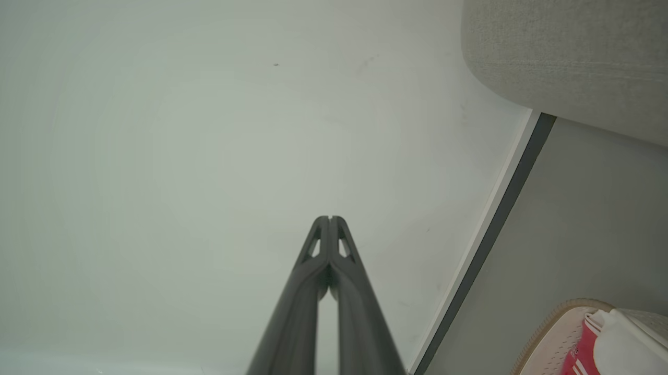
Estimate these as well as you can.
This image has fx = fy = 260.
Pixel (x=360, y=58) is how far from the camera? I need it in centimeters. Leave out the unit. 46.2
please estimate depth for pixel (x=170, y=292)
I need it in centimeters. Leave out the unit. 72.3
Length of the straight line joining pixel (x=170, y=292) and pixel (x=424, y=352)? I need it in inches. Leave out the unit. 34.2
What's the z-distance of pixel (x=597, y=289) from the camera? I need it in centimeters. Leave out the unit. 41.7
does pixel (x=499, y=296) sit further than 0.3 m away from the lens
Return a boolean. True
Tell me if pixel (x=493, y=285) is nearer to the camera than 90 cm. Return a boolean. True
